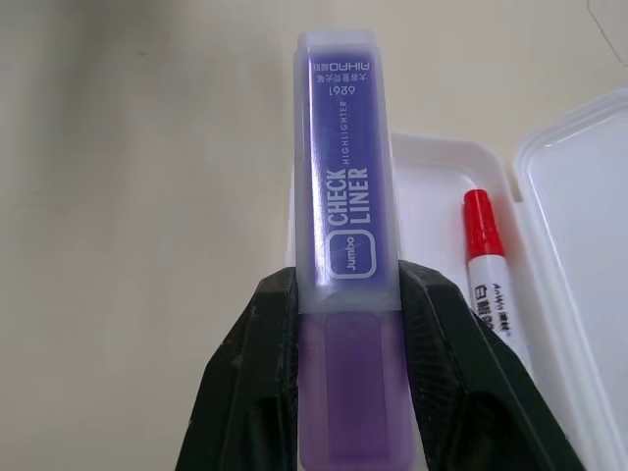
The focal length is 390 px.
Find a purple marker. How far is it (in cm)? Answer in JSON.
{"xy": [354, 392], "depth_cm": 8.6}
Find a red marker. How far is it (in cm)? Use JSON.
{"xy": [489, 277], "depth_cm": 15.9}
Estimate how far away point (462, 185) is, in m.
0.189
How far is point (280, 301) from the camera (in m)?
0.078
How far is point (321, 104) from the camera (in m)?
0.101
